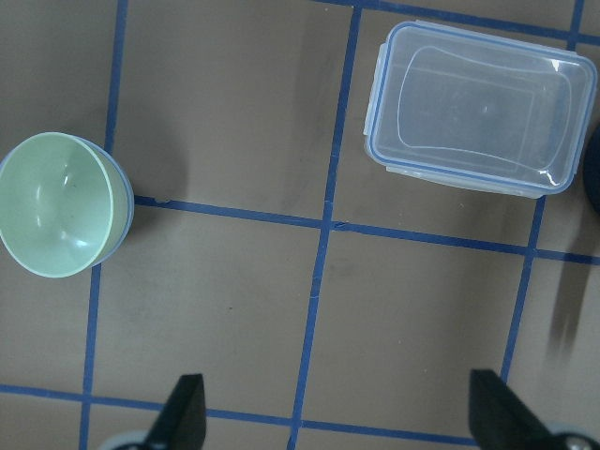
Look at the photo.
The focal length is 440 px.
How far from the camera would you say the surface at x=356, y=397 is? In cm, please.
51.9
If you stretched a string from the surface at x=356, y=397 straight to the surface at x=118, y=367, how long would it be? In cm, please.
28.2
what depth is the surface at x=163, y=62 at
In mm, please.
466
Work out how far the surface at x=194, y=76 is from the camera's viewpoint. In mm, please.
469
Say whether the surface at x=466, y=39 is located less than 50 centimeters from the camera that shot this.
yes
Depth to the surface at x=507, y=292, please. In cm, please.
50.9
